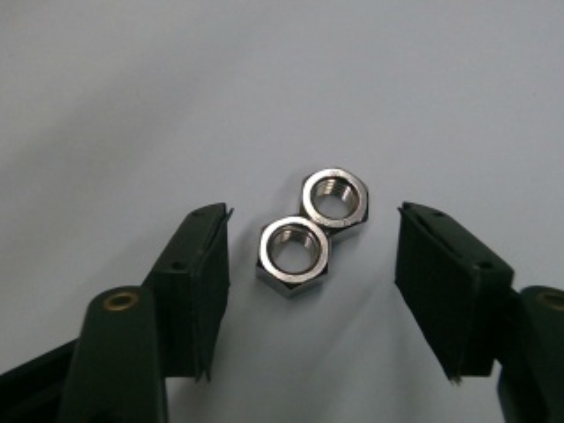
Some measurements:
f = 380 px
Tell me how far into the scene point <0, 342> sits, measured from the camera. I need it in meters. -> 0.105 metres.
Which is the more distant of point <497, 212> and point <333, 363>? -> Point <497, 212>.
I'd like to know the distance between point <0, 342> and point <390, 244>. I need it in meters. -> 0.119 metres.
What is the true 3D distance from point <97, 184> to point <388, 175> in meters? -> 0.100 metres.
